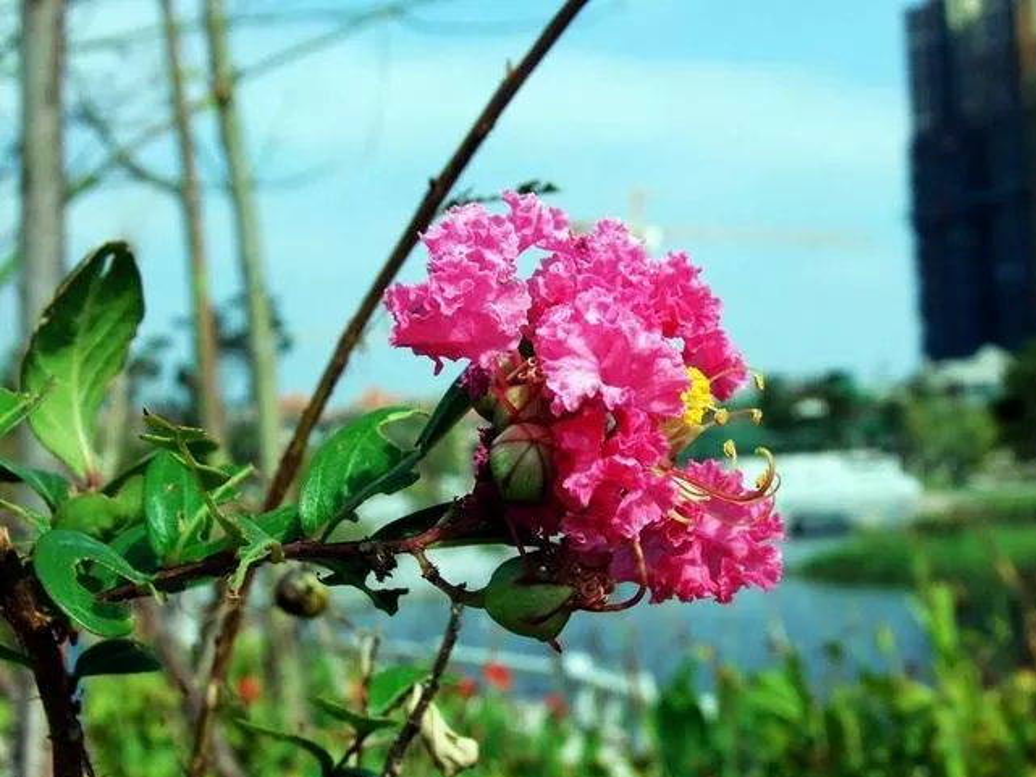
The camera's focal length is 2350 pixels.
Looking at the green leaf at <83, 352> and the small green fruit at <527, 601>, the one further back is the green leaf.
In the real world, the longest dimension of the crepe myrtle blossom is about 7.7 cm.
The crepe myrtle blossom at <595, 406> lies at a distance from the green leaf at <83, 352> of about 12.9 cm.
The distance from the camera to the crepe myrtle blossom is 37.9 cm.
